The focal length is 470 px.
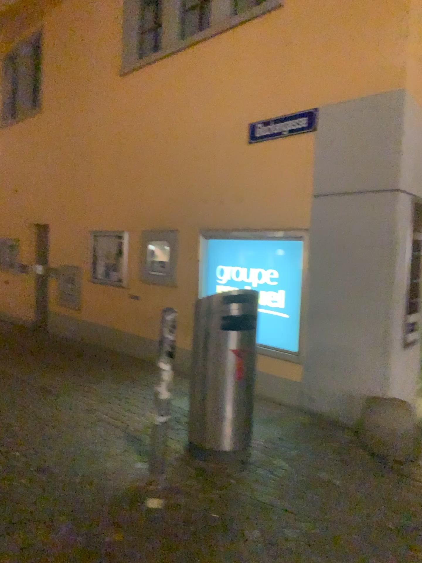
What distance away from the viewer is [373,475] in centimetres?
334

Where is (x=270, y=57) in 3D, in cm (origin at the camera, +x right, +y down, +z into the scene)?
(61, -221, 477)

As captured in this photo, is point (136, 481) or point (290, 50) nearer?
point (136, 481)

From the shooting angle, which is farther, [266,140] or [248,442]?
[266,140]

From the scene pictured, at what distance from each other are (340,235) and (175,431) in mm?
2215

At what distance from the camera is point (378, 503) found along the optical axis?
2982 mm

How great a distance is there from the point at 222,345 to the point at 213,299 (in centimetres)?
34

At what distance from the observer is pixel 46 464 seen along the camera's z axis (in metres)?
3.33

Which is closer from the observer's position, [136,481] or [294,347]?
[136,481]

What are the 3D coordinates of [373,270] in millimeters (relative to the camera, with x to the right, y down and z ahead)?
(1391, -41, 3994)

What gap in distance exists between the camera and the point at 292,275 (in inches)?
186

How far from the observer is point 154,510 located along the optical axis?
277cm

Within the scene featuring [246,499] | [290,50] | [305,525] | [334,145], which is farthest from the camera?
[290,50]

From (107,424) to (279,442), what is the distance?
1.49 m

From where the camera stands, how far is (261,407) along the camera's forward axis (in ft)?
15.2

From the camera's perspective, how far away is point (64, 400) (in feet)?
15.5

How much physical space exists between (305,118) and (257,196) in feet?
2.96

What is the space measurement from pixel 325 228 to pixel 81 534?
122 inches

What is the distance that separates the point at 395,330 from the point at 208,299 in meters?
1.64

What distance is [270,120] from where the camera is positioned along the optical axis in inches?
188

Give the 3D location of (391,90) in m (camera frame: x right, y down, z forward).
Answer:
(1.49, -1.53, 3.87)

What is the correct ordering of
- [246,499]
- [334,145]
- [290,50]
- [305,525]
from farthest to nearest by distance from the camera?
1. [290,50]
2. [334,145]
3. [246,499]
4. [305,525]

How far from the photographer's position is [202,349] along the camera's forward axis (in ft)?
11.5
